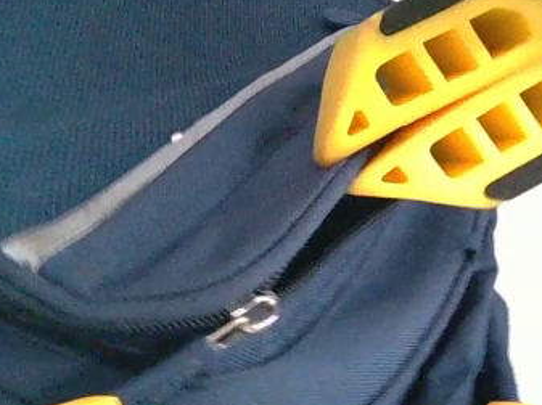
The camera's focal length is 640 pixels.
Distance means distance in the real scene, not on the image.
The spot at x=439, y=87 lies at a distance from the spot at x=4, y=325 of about five inches.
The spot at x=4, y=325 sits six inches from the camera.
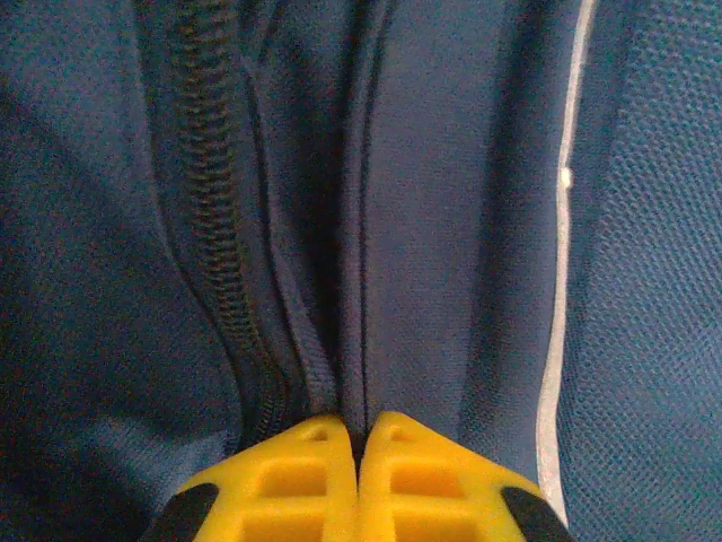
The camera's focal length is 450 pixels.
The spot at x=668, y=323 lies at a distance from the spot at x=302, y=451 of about four inches.
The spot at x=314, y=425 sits three inches from the camera.
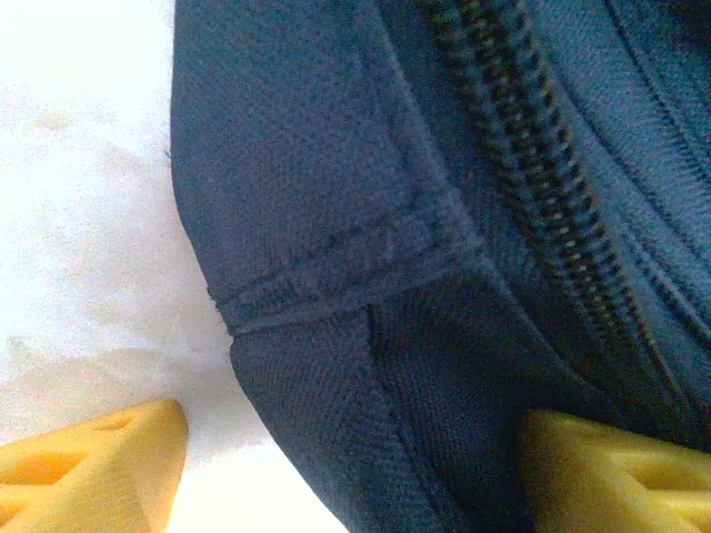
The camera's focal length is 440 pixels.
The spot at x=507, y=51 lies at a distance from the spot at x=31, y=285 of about three inches.
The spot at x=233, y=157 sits three inches from the camera.
